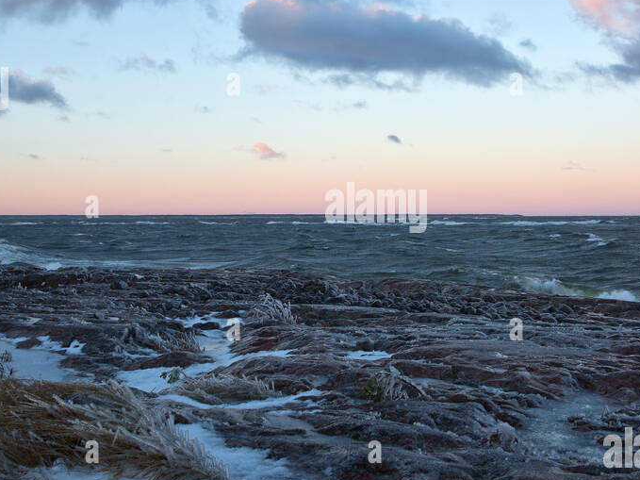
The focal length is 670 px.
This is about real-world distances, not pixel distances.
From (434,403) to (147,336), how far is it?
5.99 metres

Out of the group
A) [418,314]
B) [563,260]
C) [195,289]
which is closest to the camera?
[418,314]

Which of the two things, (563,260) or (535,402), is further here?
(563,260)

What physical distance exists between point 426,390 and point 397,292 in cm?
1211

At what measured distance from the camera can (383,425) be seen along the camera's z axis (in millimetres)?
5603

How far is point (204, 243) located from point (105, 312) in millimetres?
39260

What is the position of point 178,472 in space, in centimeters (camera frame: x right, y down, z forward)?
(-85, 142, 414)

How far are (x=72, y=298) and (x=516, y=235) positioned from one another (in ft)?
163

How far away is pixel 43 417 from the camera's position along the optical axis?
15.4 ft

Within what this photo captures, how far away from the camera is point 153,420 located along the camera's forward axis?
4.55 m

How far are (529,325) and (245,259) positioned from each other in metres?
25.5

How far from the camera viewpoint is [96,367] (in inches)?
358

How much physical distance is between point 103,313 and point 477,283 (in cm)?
1629

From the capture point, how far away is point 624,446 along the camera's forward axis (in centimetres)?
560

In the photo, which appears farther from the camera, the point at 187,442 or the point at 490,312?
the point at 490,312

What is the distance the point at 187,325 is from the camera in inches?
497

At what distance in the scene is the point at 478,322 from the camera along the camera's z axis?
13.3 metres

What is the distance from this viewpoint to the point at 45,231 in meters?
75.5

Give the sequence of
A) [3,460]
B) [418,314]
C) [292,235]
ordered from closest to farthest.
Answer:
[3,460] → [418,314] → [292,235]

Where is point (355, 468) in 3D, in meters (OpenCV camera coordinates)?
(0.25, 1.58, 4.60)

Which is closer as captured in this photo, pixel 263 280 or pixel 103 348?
pixel 103 348

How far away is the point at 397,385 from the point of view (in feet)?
22.1

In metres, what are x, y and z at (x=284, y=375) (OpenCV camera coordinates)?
(-0.40, 1.57, 7.78)
